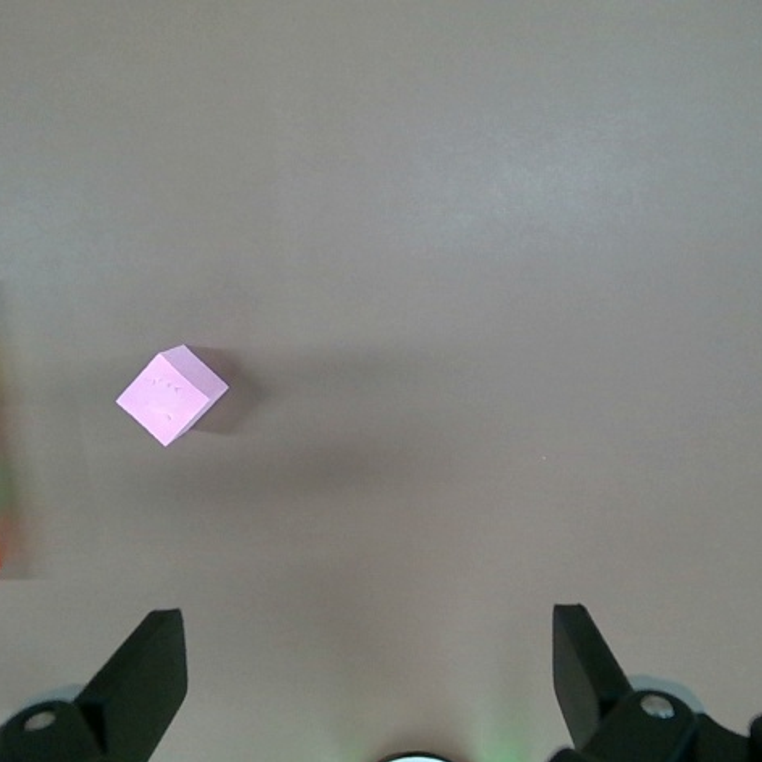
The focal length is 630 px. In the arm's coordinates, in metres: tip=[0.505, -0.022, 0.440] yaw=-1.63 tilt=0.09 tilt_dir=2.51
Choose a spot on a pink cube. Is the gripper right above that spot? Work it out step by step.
Pink cube: at (175, 391)
Going straight down, the gripper lands at: (417, 364)
Error right in the image ~ -0.213 m
Error up in the image ~ -0.014 m
Image right, in the arm's axes = (cos(yaw), sin(yaw)) = (cos(-1.63), sin(-1.63)) = (-0.059, -0.998)
Image up, in the arm's axes = (-sin(yaw), cos(yaw)) = (0.998, -0.059)
Move = error right * image right + error up * image up = -0.213 * (-0.059, -0.998) + (-0.014) * (0.998, -0.059) = (-0.001, 0.213) m
Goal = tip + move = (0.505, -0.022) + (-0.001, 0.213) = (0.504, 0.191) m
Distance to move = sqrt((-0.001)**2 + 0.213**2) = 0.213 m
Lined up (within 0.02 m)? 0.213 >= 0.02, so no
